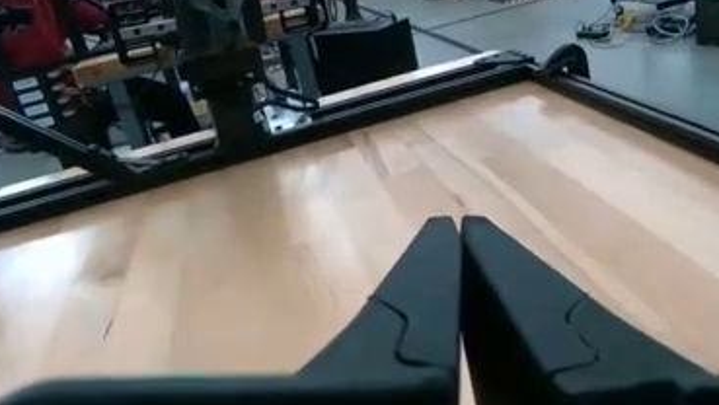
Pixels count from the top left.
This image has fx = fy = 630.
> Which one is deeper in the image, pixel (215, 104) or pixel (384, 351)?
pixel (215, 104)
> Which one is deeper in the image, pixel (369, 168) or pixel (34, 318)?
pixel (369, 168)
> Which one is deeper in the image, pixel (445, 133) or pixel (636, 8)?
pixel (636, 8)
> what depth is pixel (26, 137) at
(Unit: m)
roughly 0.720 metres
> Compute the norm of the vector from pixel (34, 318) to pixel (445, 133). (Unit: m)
roughly 0.410 metres
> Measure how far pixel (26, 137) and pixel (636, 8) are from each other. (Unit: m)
roughly 3.719 metres
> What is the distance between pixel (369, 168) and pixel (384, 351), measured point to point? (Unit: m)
roughly 0.569 metres
